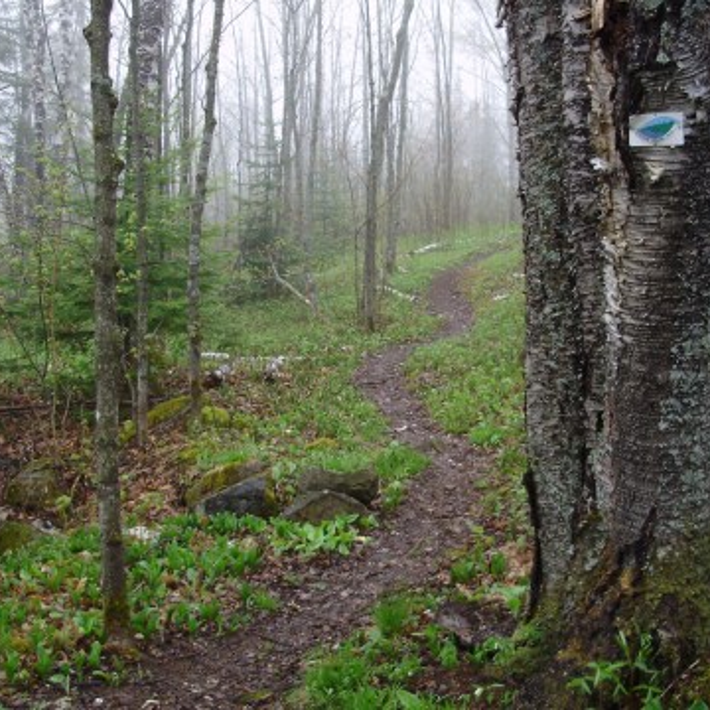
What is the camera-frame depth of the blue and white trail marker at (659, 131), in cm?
261.7
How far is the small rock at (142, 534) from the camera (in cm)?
697.7
